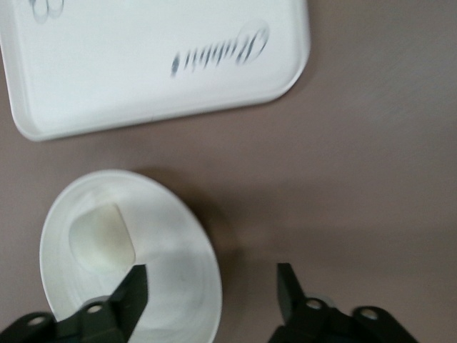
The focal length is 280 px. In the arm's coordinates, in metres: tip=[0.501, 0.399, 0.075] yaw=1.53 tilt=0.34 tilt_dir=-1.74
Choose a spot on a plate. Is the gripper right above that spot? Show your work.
Plate: pixel (171, 271)
Going straight down, the gripper lands at: (246, 236)
Gap right in the picture ≈ -0.064 m
Gap up in the picture ≈ -0.033 m
Picture right, in the arm's axes = (cos(yaw), sin(yaw)) = (cos(1.53), sin(1.53)) = (0.041, 0.999)
Picture up, in the arm's axes = (-sin(yaw), cos(yaw)) = (-0.999, 0.041)
Move = gap right × picture right + gap up × picture up = -0.064 × (0.041, 0.999) + (-0.033) × (-0.999, 0.041) = (0.030, -0.065) m
New position = tip + move = (0.501, 0.399) + (0.030, -0.065) = (0.531, 0.334) m
Length of the move = √(0.030² + (-0.065)²) = 0.072 m
Lined up (within 0.02 m)? 0.072 ≥ 0.02, so no
